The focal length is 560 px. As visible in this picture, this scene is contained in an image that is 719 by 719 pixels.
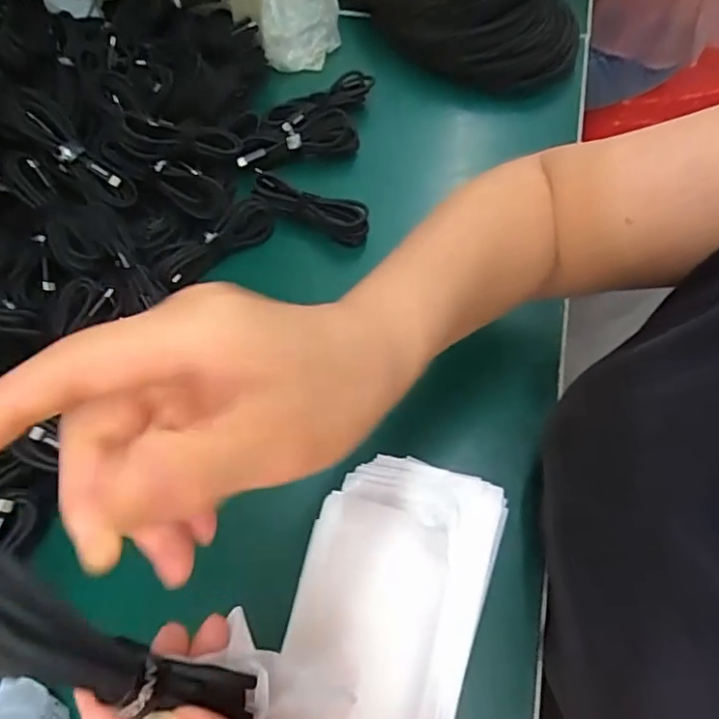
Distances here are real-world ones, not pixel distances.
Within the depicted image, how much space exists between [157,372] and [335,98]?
0.453m

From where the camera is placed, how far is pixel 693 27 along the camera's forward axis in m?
0.876

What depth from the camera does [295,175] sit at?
0.518 m

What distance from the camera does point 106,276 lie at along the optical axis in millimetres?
415

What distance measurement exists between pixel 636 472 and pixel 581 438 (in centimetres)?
3.9

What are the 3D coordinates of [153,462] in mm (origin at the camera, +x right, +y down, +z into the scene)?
(-51, 25, 135)

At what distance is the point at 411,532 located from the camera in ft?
1.134

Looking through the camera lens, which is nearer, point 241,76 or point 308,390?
point 308,390

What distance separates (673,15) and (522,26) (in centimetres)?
47.7

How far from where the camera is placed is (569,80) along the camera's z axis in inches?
21.77

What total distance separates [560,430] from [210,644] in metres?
0.196

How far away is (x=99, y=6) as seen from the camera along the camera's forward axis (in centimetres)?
53.4

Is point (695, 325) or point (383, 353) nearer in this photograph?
point (383, 353)

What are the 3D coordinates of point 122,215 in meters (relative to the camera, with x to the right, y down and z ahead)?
(-0.189, -0.115, 0.433)

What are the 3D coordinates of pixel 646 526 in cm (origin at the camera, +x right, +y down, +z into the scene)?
(11.5, 6.7, 23.4)

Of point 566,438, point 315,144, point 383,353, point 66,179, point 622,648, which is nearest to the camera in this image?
point 383,353

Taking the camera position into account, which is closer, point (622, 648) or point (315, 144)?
point (622, 648)

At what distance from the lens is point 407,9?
1.730ft

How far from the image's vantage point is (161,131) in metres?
0.436

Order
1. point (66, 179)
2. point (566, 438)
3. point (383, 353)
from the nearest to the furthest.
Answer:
point (383, 353)
point (566, 438)
point (66, 179)

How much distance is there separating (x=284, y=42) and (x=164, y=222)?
24.3 centimetres

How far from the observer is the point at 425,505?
35.9cm

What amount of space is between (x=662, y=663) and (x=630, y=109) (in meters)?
1.088
